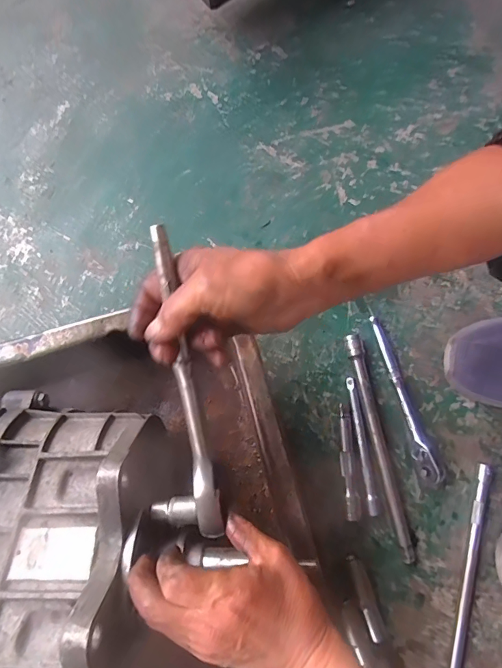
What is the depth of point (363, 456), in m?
0.475
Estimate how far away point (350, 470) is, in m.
0.463
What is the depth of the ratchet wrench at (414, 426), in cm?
48.6
